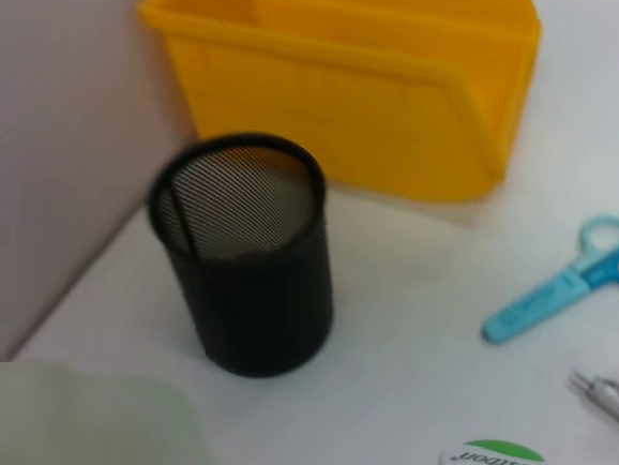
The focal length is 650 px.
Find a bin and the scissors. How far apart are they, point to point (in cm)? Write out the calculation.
Bin: pixel (353, 70), depth ≈ 35.8 cm
Scissors: pixel (568, 288), depth ≈ 37.6 cm
Difference in the image plane ≈ 17.3 cm
Depth difference = 37.6 - 35.8 = 1.8 cm
Total distance = √(difference in the image plane² + depth difference²) = √(17.3² + 1.8²) = 17.4 cm
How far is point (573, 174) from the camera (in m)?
0.45
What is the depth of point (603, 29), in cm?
55.0
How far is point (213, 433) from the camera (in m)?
0.34
